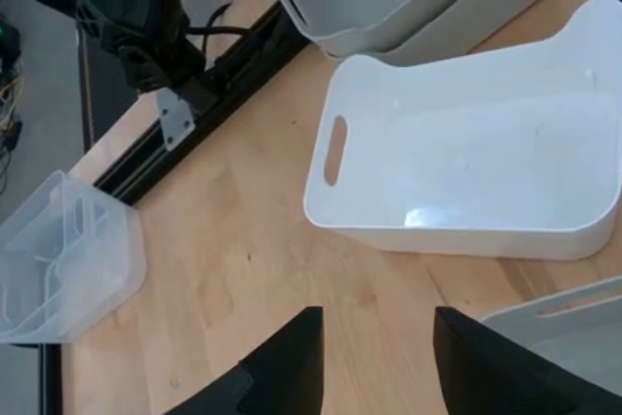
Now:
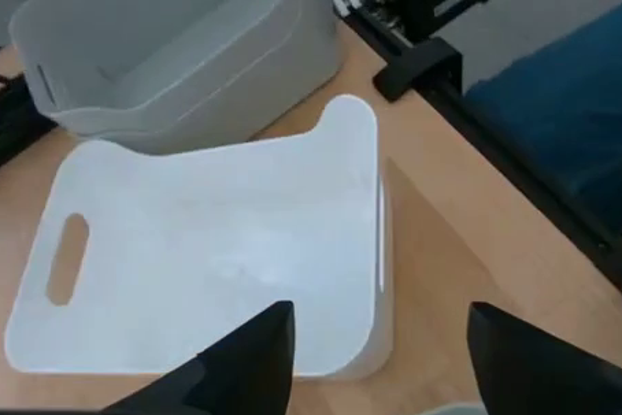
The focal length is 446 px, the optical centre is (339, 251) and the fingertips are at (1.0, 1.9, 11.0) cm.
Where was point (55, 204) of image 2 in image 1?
[329, 107]
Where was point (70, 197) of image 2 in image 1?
[338, 102]
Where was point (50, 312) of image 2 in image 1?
[328, 192]
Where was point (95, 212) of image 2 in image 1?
[354, 116]
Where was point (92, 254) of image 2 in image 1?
[351, 149]
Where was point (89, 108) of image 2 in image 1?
[347, 30]
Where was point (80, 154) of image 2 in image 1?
[344, 70]
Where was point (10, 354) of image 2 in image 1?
[307, 213]
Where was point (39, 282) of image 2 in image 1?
[319, 168]
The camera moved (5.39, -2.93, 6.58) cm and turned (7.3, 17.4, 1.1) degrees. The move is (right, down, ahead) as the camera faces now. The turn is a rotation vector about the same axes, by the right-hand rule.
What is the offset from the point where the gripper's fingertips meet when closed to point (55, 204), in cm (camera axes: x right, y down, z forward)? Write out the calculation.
Match in image 1: (329, 107)
Lens distortion: small
Corrected for the turn = (329, 107) rotated by (-7.3, -17.4, -1.1) degrees = (188, 163)
Disparity in x = 188 - 55 = 133 px
Pixels from centre = 188 - 339 = -151 px
Depth = (focal length · move right - pixels from centre · move ahead) / disparity = (446 · 5.39 - (-151) · 6.58) / 133 = (2403.94 - (-993.58)) / 133 = 3397.52 / 133 = 25.5 cm
Right of the camera ≈ -16.4 cm
Down from the camera ≈ -2.7 cm
From the fingertips = (right, down, depth) - fingertips = (-16.4, -2.7, 25.5) - (1.0, 1.9, 11.0) = (-17.4, -4.6, 14.5) cm
If I closed now, would that point be between the fingertips? no
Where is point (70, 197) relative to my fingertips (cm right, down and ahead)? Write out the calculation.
Match in image 1: (338, 102)
Lens distortion: small
Corrected for the turn = (338, 102) rotated by (-7.3, -17.4, -1.1) degrees = (198, 159)
Disparity in x = 198 - 70 = 128 px
Pixels from centre = 198 - 339 = -141 px
Depth = (focal length · move right - pixels from centre · move ahead) / disparity = (446 · 5.39 - (-141) · 6.58) / 128 = (2403.94 - (-927.78)) / 128 = 3331.72 / 128 = 26.0 cm
Right of the camera ≈ -15.9 cm
Down from the camera ≈ -3.1 cm
From the fingertips = (right, down, depth) - fingertips = (-15.9, -3.1, 26.0) - (1.0, 1.9, 11.0) = (-16.9, -5.0, 15.0) cm
If I closed now, would that point be between the fingertips? no
